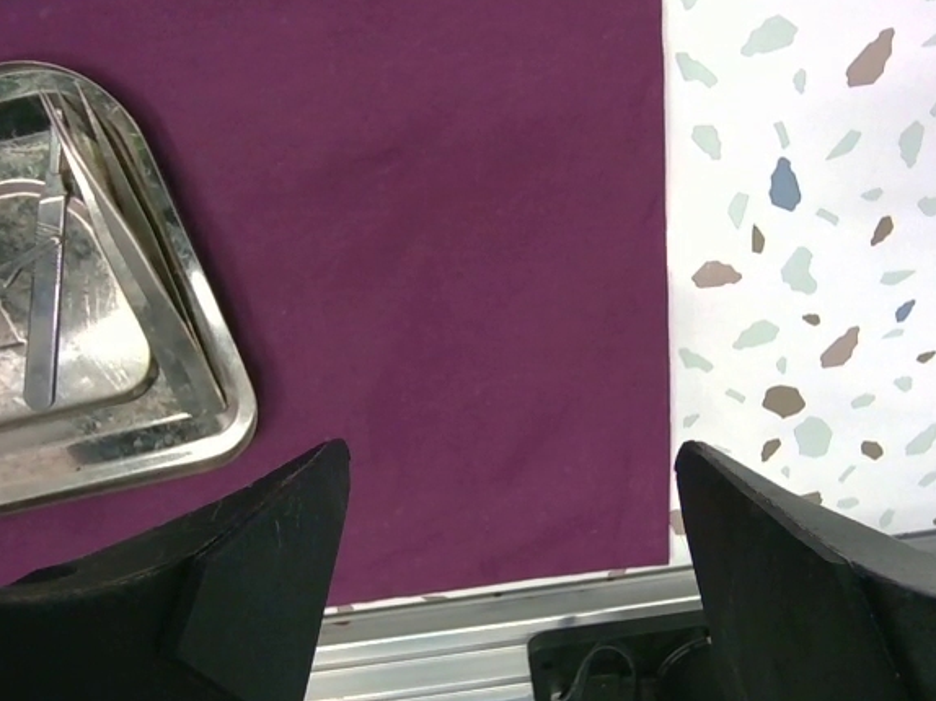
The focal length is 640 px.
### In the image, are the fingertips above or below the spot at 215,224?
below

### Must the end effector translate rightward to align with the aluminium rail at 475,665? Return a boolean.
false

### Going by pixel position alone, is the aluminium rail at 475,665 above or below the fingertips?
below

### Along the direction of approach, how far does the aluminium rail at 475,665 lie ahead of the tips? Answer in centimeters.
2.4 cm

